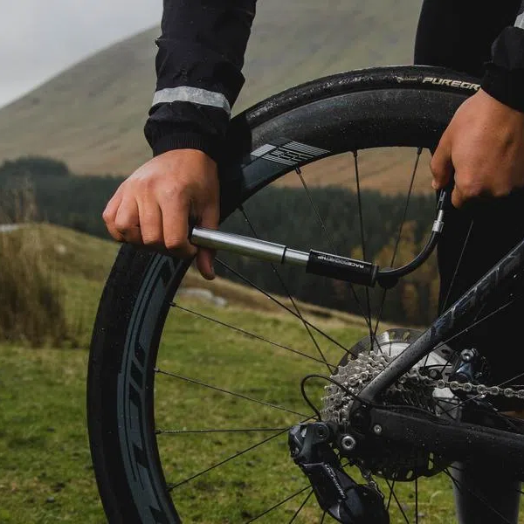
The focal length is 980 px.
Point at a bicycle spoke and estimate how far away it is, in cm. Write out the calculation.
Position in the image: (362, 242)
Opposite edges: (355, 149), (373, 343)
Apparent span = √((373 − 355)² + (343 − 149)²) = 195 px
Real span ≈ 21.8 cm
Distance = focal length × real span ÷ apparent span = 980 × 21.8 ÷ 195 = 109.6 cm
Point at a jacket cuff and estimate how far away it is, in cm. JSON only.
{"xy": [518, 89], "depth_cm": 91.1}
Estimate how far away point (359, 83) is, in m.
1.02
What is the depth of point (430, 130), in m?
1.00
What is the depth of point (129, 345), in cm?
106.1
